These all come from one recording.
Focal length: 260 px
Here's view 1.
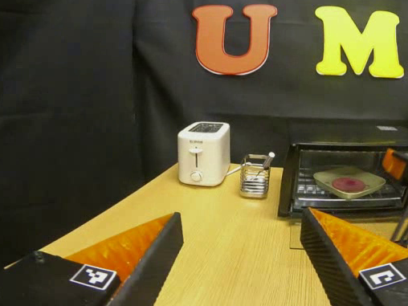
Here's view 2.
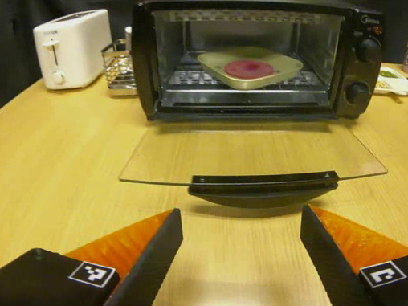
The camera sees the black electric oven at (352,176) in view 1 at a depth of 51.5 centimetres.
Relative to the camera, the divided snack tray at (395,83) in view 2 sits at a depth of 38.8 centimetres.
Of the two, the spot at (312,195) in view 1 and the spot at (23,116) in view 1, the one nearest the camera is the spot at (312,195) in view 1.
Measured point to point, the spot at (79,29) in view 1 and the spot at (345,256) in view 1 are 87.2 centimetres apart.
